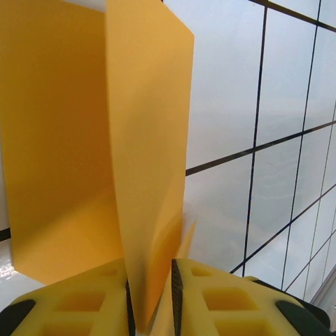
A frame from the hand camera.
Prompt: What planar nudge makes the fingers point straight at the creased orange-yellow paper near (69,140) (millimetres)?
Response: 33 mm to the left, 36 mm up

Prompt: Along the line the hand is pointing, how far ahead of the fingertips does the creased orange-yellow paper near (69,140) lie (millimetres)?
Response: 30 mm

